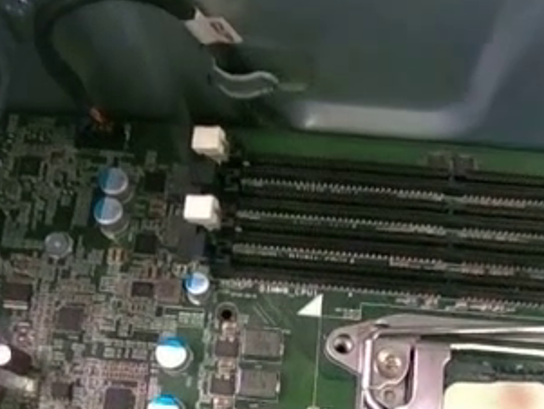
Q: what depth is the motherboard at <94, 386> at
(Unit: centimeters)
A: 18.8 cm
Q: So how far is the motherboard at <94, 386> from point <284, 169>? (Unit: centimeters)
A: 8.0 cm
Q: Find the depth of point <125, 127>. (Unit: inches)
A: 8.5 in
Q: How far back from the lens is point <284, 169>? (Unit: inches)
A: 8.2 in
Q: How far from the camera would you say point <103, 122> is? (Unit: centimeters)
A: 20.2 cm
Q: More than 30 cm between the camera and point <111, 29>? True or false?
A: false
